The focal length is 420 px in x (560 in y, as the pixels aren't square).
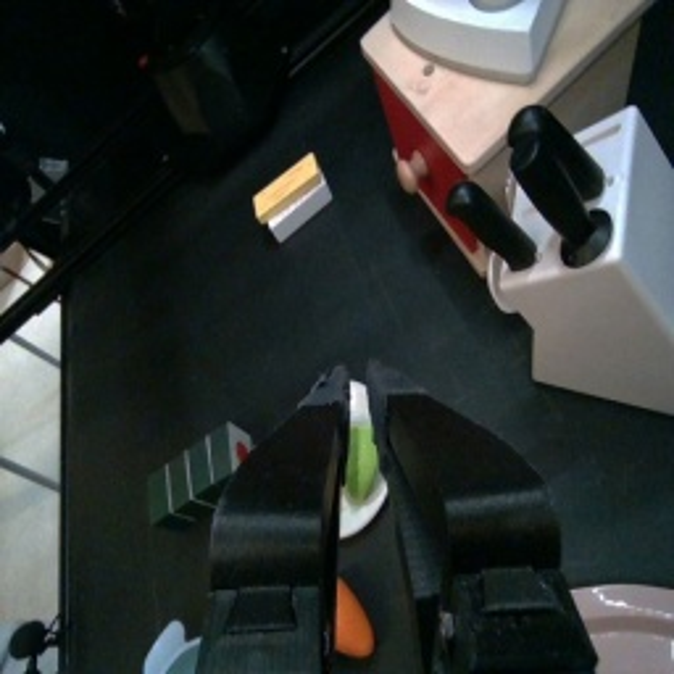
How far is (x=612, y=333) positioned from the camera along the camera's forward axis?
8.89 inches

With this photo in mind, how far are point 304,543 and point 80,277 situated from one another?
2.188ft

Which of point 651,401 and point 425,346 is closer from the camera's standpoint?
point 651,401

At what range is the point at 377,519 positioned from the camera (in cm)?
32.3

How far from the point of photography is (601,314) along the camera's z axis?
0.22 metres

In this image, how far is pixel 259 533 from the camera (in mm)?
72

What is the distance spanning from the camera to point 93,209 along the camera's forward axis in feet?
2.17

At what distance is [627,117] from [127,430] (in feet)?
1.61

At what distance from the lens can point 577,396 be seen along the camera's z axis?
295 millimetres

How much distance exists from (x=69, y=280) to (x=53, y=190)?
0.579ft

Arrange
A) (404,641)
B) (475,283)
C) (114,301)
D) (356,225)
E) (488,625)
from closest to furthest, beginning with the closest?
(488,625), (404,641), (475,283), (356,225), (114,301)

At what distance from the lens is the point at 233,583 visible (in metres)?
0.07

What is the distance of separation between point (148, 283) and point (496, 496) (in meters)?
0.55

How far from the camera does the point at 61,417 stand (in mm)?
526

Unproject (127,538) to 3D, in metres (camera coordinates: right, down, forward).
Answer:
(-0.213, 0.147, 0.418)

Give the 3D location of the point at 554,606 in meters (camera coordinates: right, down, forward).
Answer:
(0.036, 0.032, 0.068)

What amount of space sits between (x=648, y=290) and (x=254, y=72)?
0.48m

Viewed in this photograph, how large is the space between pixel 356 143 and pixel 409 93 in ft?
0.55

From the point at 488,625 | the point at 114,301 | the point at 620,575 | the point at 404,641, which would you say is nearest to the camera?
the point at 488,625

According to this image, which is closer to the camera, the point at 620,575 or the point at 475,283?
the point at 620,575

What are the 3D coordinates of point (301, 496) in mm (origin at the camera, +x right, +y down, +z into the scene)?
(-7, 21, 77)

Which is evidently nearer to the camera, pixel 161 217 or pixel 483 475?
pixel 483 475

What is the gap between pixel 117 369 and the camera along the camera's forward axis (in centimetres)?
50.9
